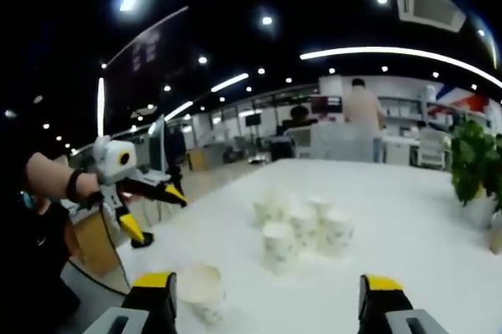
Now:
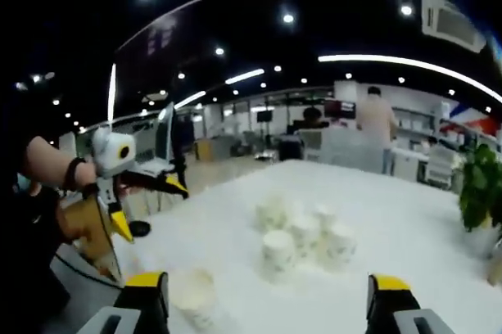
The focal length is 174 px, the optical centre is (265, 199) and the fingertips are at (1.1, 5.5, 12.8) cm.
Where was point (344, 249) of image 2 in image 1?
[341, 233]
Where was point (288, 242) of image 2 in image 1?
[287, 232]
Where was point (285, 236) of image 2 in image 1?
[284, 227]
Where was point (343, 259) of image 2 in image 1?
[341, 243]
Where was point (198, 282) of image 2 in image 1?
[206, 277]
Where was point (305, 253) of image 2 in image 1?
[305, 242]
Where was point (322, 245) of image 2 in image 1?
[320, 233]
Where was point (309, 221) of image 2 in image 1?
[306, 211]
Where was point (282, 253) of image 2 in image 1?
[283, 242]
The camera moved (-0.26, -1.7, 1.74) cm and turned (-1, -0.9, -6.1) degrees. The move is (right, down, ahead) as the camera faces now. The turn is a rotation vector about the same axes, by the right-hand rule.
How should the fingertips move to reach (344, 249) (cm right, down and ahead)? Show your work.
Same point in image 1: (341, 233)
Lens distortion: too large to triangulate
Depth by eye ~ 27.8 cm
Right of the camera ~ 13.9 cm
Down from the camera ~ 8.9 cm
From the fingertips = (right, down, depth) - fingertips = (13.9, 8.9, 27.8) - (1.1, 5.5, 12.8) = (12.8, 3.4, 15.0) cm
Between the fingers? no
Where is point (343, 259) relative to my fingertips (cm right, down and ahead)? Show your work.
Same point in image 1: (341, 243)
Lens distortion: too large to triangulate
Depth by eye ~ 28.5 cm
Right of the camera ~ 14.3 cm
Down from the camera ~ 11.0 cm
From the fingertips = (right, down, depth) - fingertips = (14.3, 11.0, 28.5) - (1.1, 5.5, 12.8) = (13.2, 5.5, 15.7) cm
Between the fingers? no
